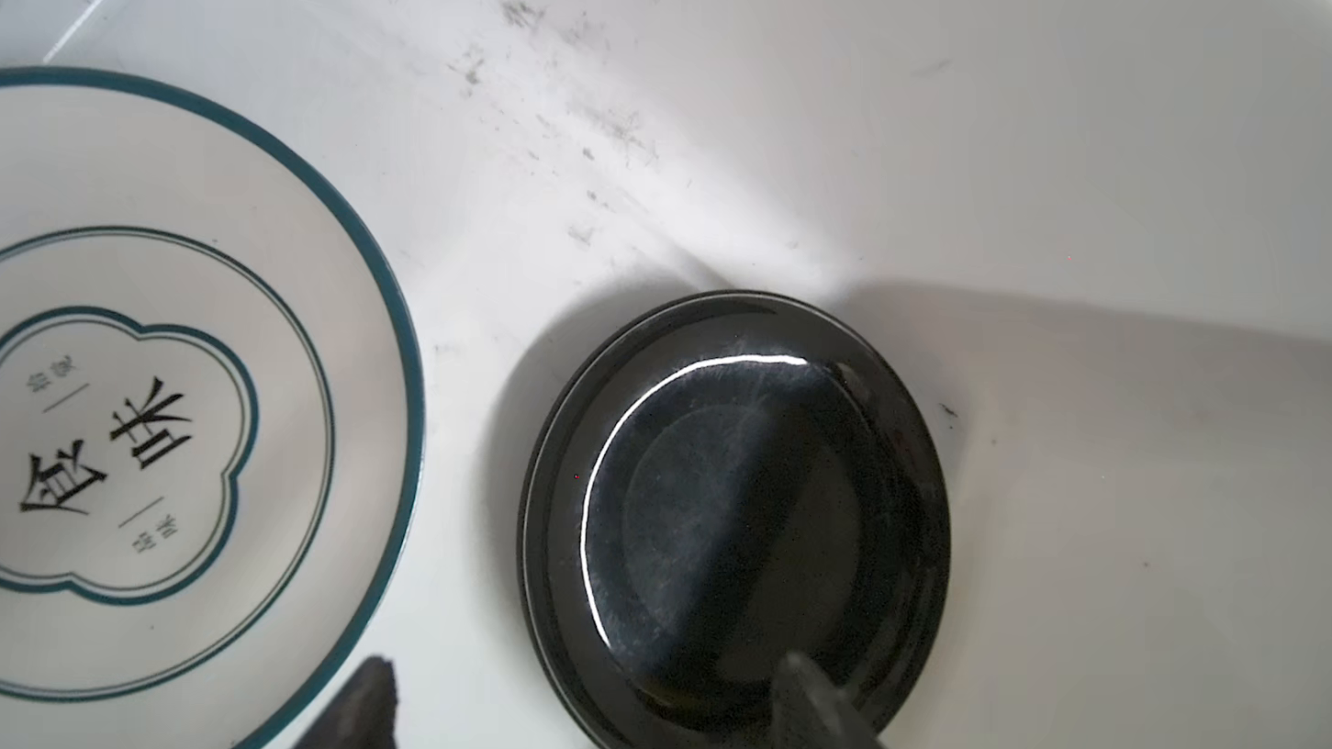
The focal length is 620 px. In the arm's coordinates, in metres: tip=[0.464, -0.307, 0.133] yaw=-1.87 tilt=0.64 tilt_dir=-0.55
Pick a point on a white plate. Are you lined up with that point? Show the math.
White plate: pixel (38, 452)
Spot straight below the gripper: (516, 561)
Offset right in the image ≈ -0.130 m
Offset up in the image ≈ 0.031 m
Image right, in the arm's axes = (cos(yaw), sin(yaw)) = (cos(-1.87), sin(-1.87)) = (-0.295, -0.956)
Image up, in the arm's axes = (-sin(yaw), cos(yaw)) = (0.956, -0.295)
Move = offset right * image right + offset up * image up = -0.130 * (-0.295, -0.956) + 0.031 * (0.956, -0.295) = (0.068, 0.115) m
Goal = tip + move = (0.464, -0.307) + (0.068, 0.115) = (0.532, -0.192) m
Distance to move = sqrt(0.068^2 + 0.115^2) = 0.134 m
Lined up (within 0.02 m)? 0.134 >= 0.02, so no
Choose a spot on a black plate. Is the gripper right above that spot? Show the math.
Black plate: pixel (735, 548)
Spot straight below the gripper: (516, 561)
Offset right in the image ≈ 0.077 m
Offset up in the image ≈ -0.001 m
Image right, in the arm's axes = (cos(yaw), sin(yaw)) = (cos(-1.87), sin(-1.87)) = (-0.295, -0.956)
Image up, in the arm's axes = (-sin(yaw), cos(yaw)) = (0.956, -0.295)
Move = offset right * image right + offset up * image up = 0.077 * (-0.295, -0.956) + (-0.001) * (0.956, -0.295) = (-0.024, -0.073) m
Goal = tip + move = (0.464, -0.307) + (-0.024, -0.073) = (0.440, -0.380) m
Distance to move = sqrt((-0.024)^2 + (-0.073)^2) = 0.077 m
Lined up (within 0.02 m)? 0.077 >= 0.02, so no
